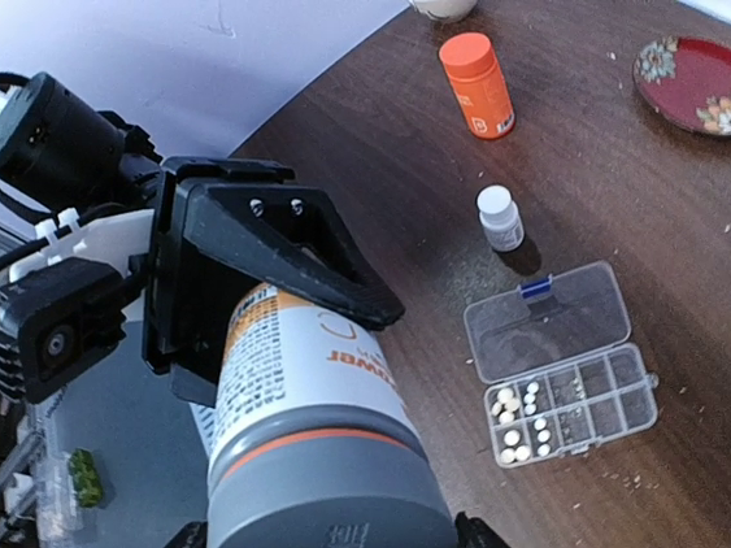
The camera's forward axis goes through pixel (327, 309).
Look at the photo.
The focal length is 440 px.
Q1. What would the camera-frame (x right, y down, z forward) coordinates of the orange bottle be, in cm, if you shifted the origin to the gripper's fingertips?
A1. [12.7, -28.8, 25.5]

